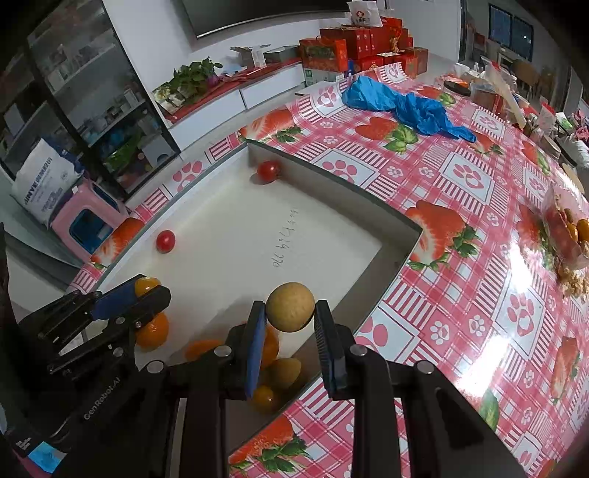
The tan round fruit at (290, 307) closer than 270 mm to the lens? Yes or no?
Yes.
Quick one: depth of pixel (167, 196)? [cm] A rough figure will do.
That's 24 cm.
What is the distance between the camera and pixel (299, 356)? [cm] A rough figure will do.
Somewhere near 15 cm.
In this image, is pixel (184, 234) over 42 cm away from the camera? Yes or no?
No.
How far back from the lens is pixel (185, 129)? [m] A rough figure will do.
About 1.19 m from the camera.
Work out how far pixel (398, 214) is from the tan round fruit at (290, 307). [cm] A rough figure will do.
The distance is about 11 cm.
